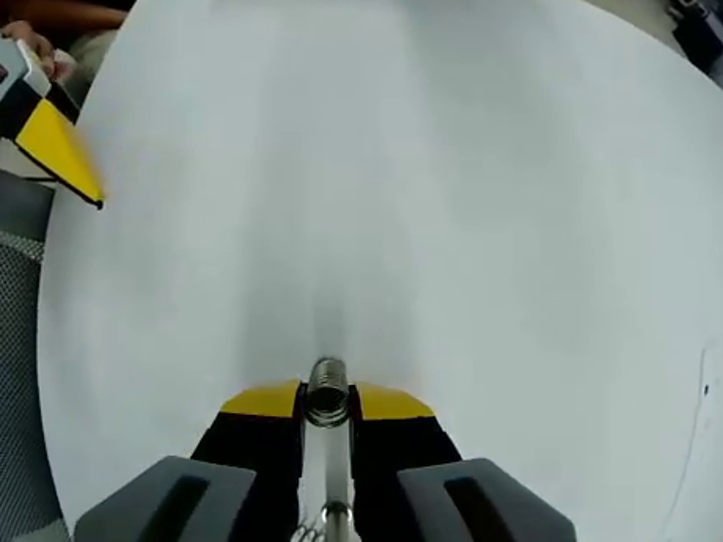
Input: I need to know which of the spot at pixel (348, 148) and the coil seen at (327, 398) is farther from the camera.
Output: The spot at pixel (348, 148).
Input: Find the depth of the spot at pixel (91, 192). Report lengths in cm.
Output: 8.7 cm.
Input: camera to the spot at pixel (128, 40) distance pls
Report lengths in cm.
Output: 19.7 cm.
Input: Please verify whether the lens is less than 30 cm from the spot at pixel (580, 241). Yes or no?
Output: Yes.
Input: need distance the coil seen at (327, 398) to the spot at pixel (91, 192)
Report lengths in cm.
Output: 11.2 cm.
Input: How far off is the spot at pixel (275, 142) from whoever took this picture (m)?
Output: 0.185 m.
